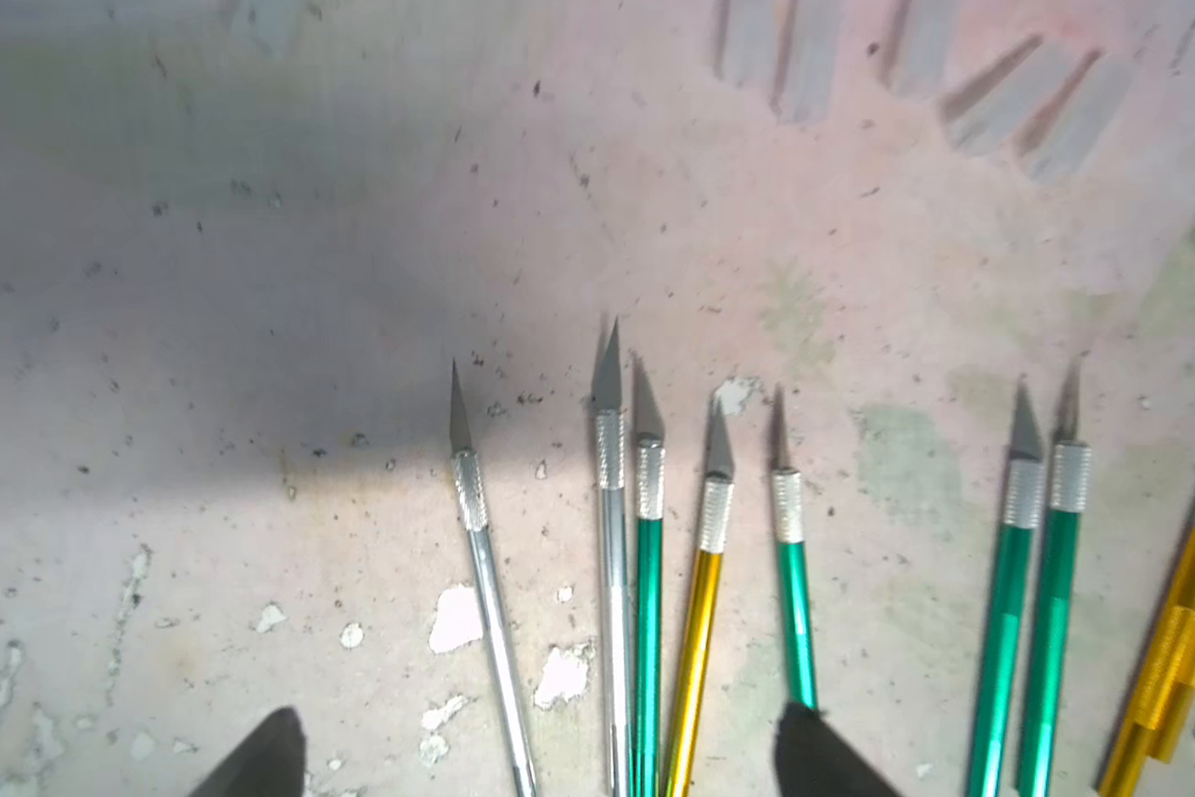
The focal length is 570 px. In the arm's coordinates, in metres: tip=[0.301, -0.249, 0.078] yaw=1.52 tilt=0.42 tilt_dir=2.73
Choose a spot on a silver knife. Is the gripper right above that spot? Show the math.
Silver knife: at (490, 597)
Going straight down, the gripper lands at: (501, 556)
Gap right in the picture ~ -0.003 m
Gap up in the picture ~ -0.011 m
Picture right, in the arm's axes = (cos(yaw), sin(yaw)) = (cos(1.52), sin(1.52)) = (0.051, 0.999)
Picture up, in the arm's axes = (-sin(yaw), cos(yaw)) = (-0.999, 0.051)
Move = gap right * picture right + gap up * picture up = -0.003 * (0.051, 0.999) + (-0.011) * (-0.999, 0.051) = (0.011, -0.004) m
Target = tip + move = (0.301, -0.249) + (0.011, -0.004) = (0.312, -0.253) m
Length of the move = sqrt(0.011**2 + (-0.004)**2) = 0.012 m
Lined up (within 0.02 m)? 0.012 < 0.02, so yes
